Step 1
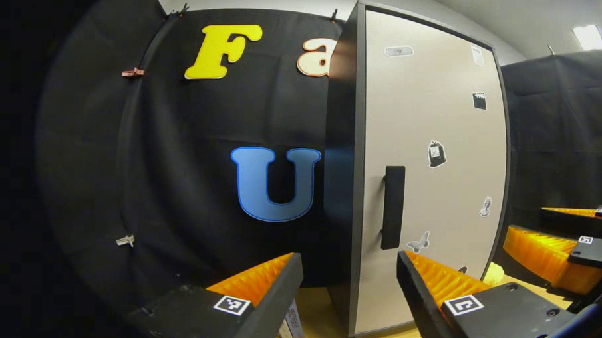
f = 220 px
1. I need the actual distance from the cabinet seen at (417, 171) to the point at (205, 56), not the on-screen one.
0.882 m
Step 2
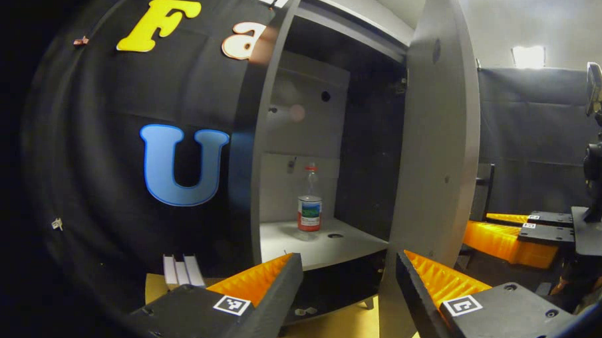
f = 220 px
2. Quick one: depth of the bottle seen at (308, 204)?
0.533 m
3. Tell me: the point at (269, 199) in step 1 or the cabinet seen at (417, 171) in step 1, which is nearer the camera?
the cabinet seen at (417, 171) in step 1
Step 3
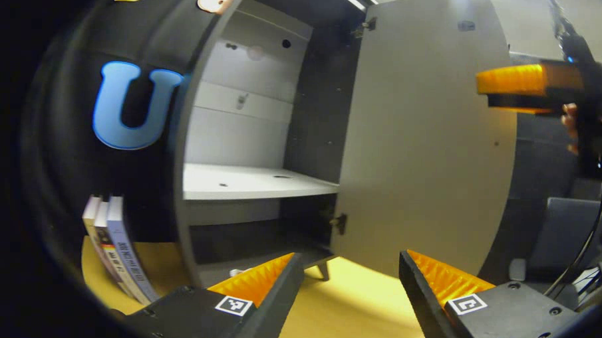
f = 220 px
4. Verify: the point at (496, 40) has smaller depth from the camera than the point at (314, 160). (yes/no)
yes
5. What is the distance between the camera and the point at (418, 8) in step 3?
0.308 m
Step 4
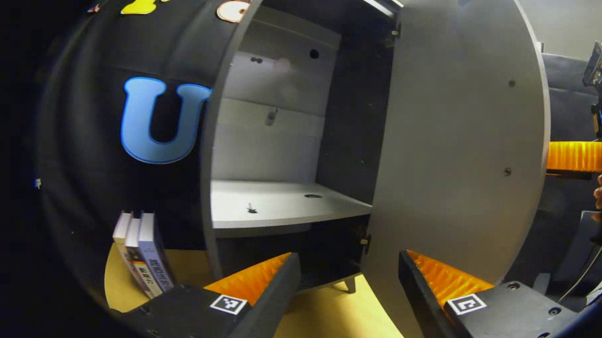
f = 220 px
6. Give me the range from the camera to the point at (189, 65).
0.576 m
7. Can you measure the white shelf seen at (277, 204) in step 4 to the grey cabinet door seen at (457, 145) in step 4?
0.357 m
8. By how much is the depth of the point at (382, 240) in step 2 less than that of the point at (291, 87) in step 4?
0.083 m
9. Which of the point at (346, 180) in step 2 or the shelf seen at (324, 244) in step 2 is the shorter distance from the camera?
the shelf seen at (324, 244) in step 2
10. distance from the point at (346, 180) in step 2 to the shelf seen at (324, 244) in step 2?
0.283 m
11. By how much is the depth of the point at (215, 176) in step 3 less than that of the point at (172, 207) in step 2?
0.220 m
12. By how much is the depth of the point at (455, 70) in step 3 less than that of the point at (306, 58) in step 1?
0.487 m
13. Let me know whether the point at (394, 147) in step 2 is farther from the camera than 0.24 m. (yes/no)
yes
